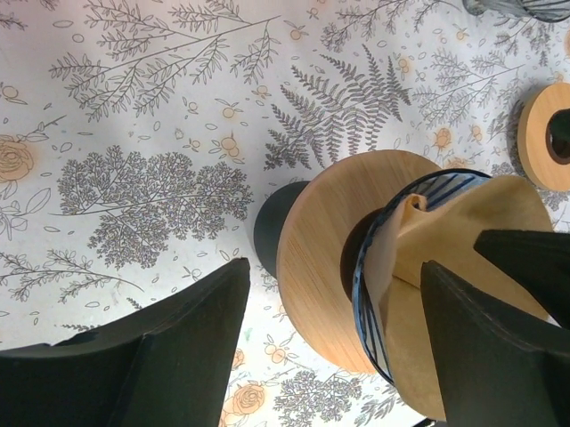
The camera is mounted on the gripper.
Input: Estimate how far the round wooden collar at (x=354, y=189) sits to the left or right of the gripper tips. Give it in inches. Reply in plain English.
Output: With respect to the gripper tips, the lateral displacement of the round wooden collar at (x=354, y=189) is 0.3 inches right.
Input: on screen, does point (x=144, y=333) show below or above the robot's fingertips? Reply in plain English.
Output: Point (x=144, y=333) appears below the robot's fingertips in the frame.
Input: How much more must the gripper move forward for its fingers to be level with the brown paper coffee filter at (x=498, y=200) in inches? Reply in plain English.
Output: In the pointing direction, the distance still to close between the jaws and the brown paper coffee filter at (x=498, y=200) is 0.9 inches.
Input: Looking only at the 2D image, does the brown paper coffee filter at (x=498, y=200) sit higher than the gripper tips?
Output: Yes.
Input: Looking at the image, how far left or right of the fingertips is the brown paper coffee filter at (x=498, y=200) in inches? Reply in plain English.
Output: I need to move sideways to line up with the brown paper coffee filter at (x=498, y=200), and the move is 2.6 inches right.
